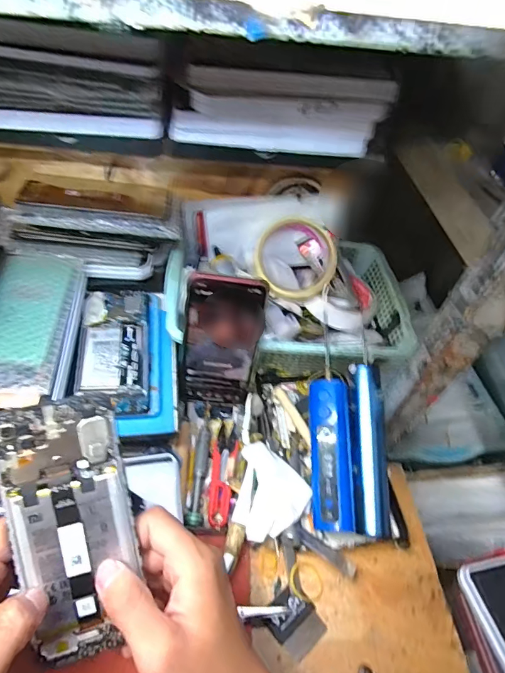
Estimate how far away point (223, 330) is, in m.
0.414
